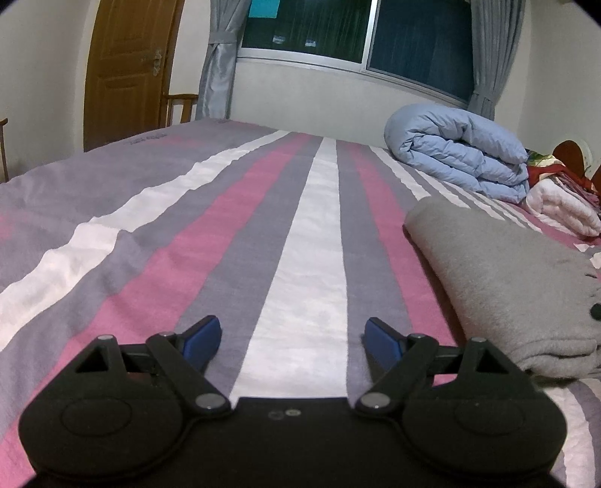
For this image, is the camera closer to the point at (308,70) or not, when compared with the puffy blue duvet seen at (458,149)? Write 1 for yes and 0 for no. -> 0
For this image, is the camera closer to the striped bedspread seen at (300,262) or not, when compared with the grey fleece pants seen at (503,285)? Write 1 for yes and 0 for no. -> 0
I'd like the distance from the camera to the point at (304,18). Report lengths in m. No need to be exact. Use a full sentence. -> The point at (304,18) is at a depth of 1.24 metres.
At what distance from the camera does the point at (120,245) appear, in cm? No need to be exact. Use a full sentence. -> The point at (120,245) lies at roughly 20 centimetres from the camera.
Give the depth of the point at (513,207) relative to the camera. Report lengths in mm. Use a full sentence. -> Seen from the camera, the point at (513,207) lies at a depth of 703 millimetres.
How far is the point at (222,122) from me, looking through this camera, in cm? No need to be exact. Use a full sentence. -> From the viewpoint of this photo, the point at (222,122) is 101 centimetres away.
